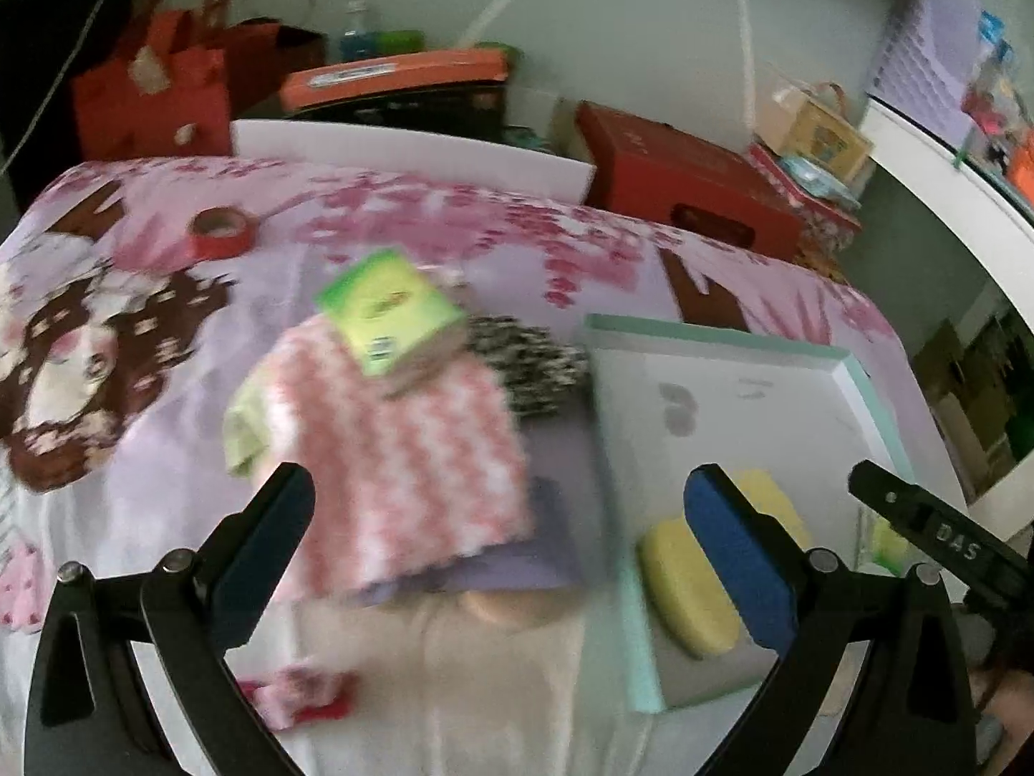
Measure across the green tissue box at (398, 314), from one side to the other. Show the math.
Physical size ≈ 4.8 cm
Edges: (352, 355), (434, 284)
Apparent size = √((434 - 352)² + (355 - 284)²) = 108 px
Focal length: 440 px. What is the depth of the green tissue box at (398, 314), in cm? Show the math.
Distance from the camera = focal length × physical size / apparent size = 440 × 4.8 / 108 = 19.6 cm
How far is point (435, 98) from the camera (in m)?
0.400
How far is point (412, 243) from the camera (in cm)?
33.3
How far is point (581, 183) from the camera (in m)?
0.447
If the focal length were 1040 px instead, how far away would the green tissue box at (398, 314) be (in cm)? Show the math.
Distance from the camera = focal length × physical size / apparent size = 1040 × 4.8 / 108 = 46.2 cm
